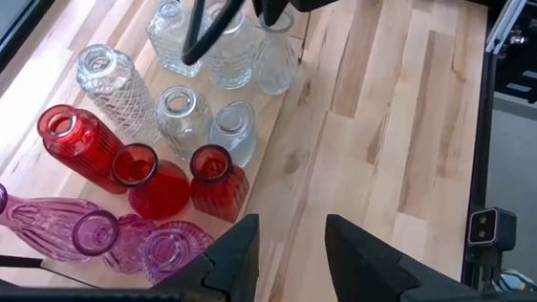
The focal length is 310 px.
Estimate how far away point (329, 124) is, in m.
0.464
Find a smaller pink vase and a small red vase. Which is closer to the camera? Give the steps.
Smaller pink vase: at (178, 242), depth ≈ 24.4 cm
Small red vase: at (153, 177), depth ≈ 28.0 cm
Depths: 24.4 < 28.0
Closer to the camera: smaller pink vase
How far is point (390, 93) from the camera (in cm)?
48.6
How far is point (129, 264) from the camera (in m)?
0.290
